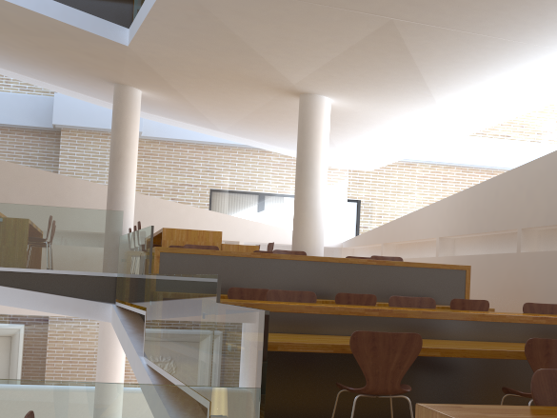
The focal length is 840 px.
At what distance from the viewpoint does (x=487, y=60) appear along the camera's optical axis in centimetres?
866

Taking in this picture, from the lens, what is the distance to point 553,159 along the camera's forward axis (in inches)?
338

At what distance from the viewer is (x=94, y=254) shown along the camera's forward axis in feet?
33.6

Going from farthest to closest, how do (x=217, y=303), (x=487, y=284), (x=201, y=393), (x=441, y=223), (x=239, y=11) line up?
(x=441, y=223) → (x=487, y=284) → (x=239, y=11) → (x=217, y=303) → (x=201, y=393)

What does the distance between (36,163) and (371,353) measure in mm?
11578

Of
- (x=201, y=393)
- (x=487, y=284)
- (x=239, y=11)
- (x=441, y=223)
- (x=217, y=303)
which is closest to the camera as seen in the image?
(x=201, y=393)

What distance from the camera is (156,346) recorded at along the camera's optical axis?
23.3ft

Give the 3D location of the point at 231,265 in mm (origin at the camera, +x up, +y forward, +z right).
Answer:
(-536, 8025, -445)

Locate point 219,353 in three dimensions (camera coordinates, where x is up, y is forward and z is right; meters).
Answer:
(-0.85, 4.94, -0.35)

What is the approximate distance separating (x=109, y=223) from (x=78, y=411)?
6530 mm

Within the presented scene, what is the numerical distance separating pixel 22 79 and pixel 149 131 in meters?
2.35

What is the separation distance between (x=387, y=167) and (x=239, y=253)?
6254 millimetres

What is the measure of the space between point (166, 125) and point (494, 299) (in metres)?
7.68

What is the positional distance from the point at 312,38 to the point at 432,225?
12.5 ft

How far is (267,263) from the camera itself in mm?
8099

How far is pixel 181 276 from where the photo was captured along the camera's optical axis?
6266 millimetres

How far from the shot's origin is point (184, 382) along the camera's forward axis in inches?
231

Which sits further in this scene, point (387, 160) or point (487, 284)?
point (387, 160)

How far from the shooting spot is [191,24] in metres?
8.91

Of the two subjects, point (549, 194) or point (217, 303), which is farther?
point (549, 194)

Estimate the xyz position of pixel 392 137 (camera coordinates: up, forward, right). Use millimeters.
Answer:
(1094, 13040, 1755)

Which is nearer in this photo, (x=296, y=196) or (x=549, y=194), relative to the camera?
(x=549, y=194)

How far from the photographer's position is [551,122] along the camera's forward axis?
8921 mm
